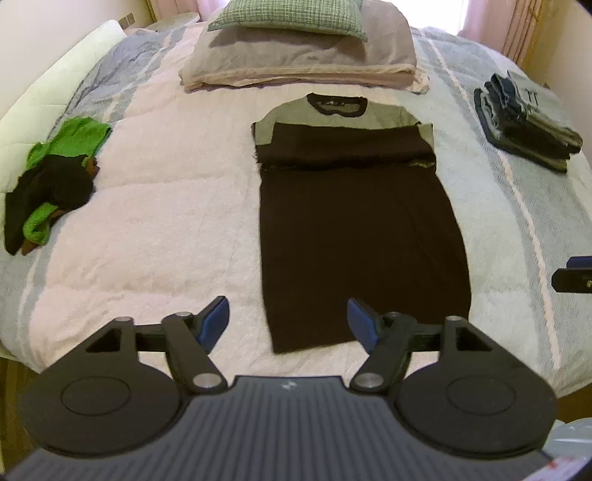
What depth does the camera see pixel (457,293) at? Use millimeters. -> 416
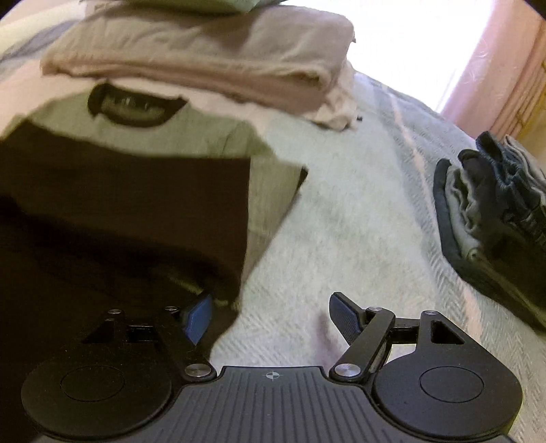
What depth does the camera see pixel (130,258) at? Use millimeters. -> 132
